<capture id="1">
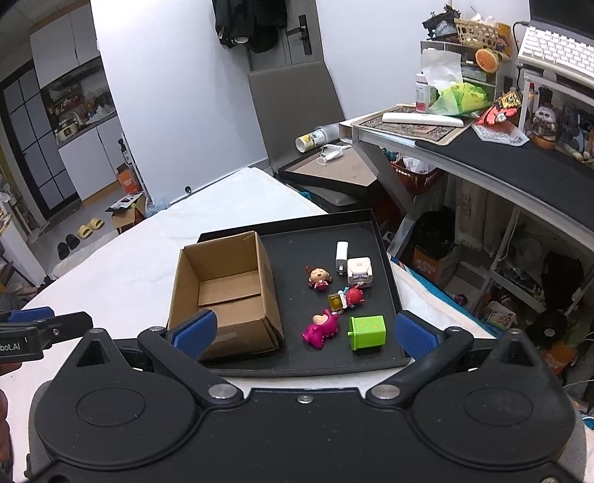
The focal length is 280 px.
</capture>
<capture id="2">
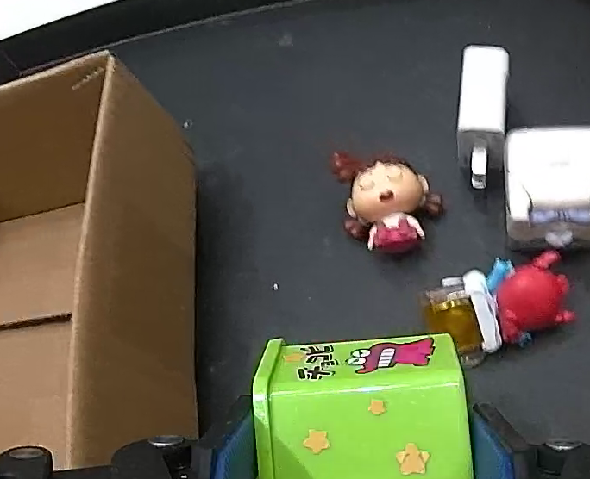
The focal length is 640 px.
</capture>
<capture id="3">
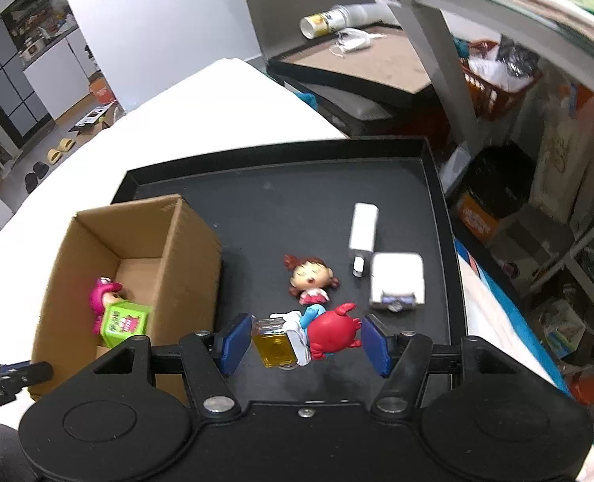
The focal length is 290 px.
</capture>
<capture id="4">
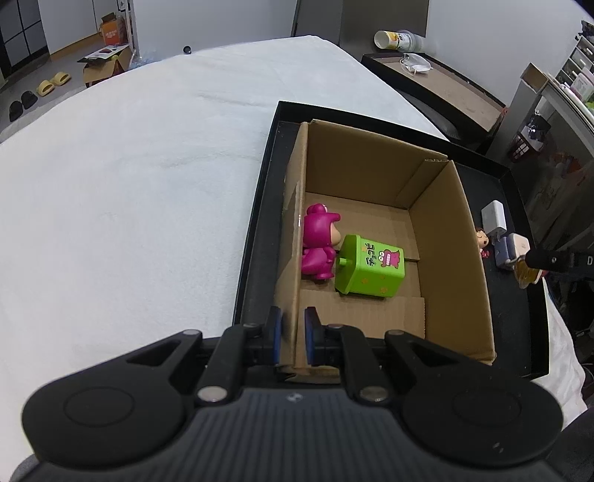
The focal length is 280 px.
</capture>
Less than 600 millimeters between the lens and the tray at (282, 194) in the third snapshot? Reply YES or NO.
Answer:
YES
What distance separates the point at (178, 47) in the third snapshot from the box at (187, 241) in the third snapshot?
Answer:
1459 millimeters
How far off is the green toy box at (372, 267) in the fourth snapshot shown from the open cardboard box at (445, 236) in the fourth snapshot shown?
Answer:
85 millimeters
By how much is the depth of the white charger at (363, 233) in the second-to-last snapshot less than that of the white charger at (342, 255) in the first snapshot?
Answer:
247 millimeters
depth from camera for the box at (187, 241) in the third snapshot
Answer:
213 millimeters
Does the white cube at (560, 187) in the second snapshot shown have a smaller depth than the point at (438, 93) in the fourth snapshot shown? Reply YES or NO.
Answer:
YES
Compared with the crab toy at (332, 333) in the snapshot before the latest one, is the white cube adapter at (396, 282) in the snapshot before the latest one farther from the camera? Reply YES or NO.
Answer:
YES
